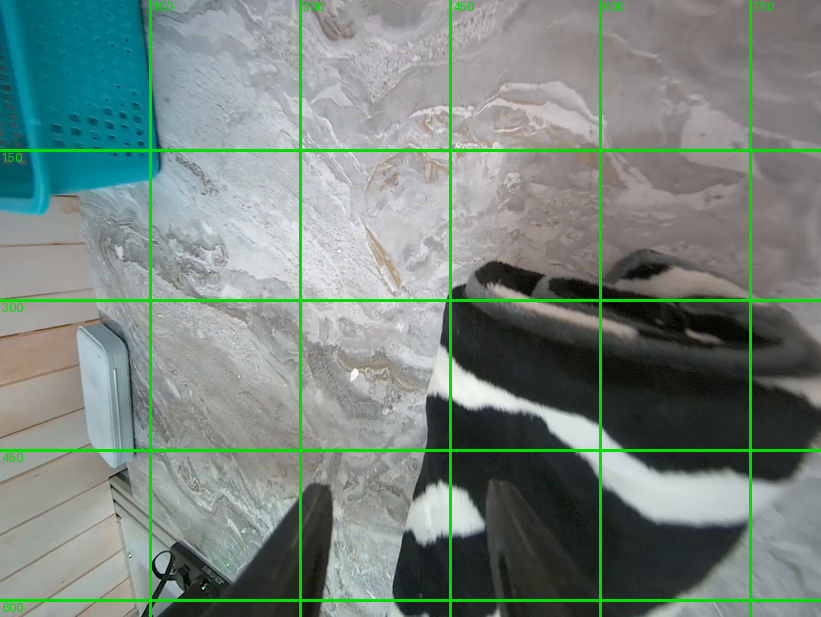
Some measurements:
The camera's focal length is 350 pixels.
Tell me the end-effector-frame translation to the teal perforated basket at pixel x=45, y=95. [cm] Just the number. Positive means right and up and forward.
-29.3, 10.5, 24.3
